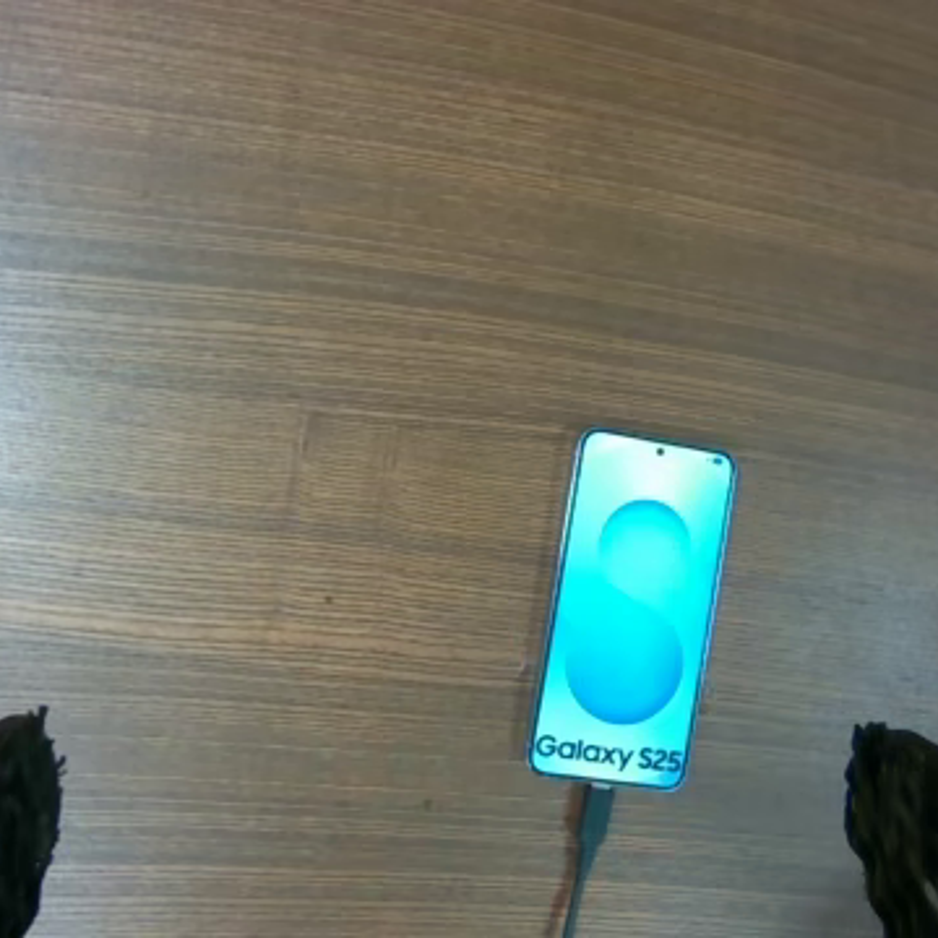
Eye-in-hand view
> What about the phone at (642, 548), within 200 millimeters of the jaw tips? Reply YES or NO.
NO.
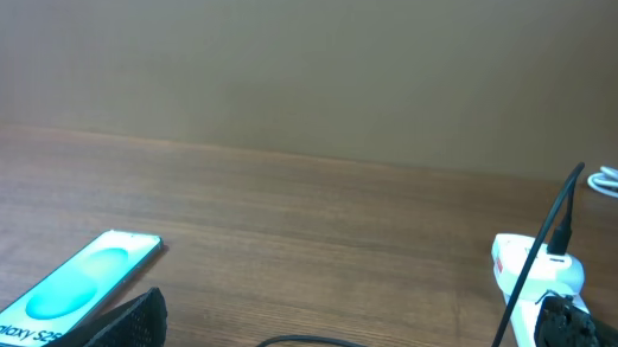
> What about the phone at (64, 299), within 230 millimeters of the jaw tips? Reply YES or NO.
NO.
